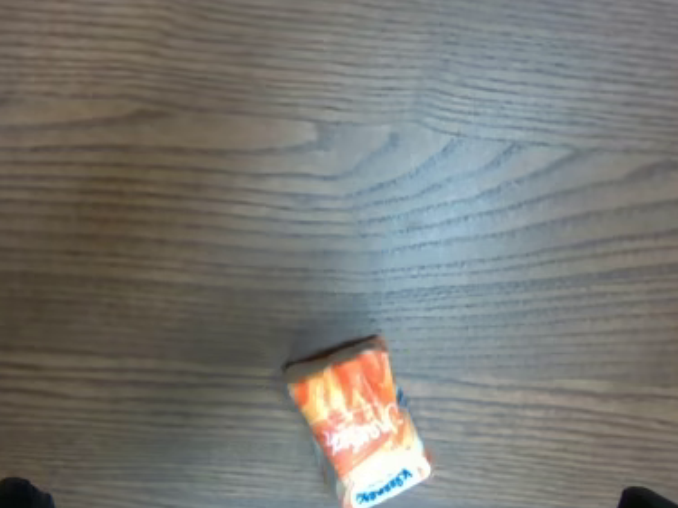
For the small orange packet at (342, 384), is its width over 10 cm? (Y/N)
N.
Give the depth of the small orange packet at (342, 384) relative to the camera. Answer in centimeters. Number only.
27.5
